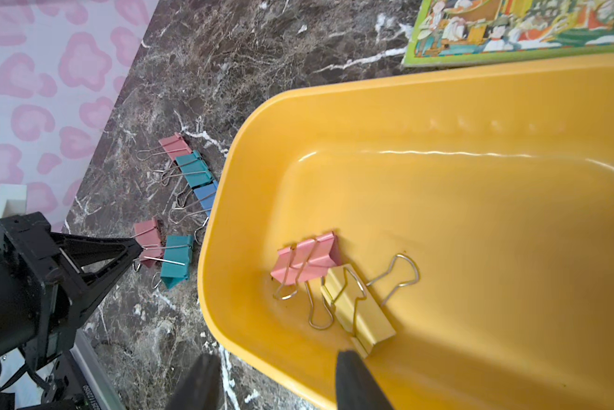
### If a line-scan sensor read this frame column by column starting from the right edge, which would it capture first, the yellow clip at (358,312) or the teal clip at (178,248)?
the yellow clip

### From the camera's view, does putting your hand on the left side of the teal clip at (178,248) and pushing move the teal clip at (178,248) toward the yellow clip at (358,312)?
yes

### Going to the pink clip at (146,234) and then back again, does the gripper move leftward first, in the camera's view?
yes

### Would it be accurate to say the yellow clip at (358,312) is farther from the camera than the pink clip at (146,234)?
no

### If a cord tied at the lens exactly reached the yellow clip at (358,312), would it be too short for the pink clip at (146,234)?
yes

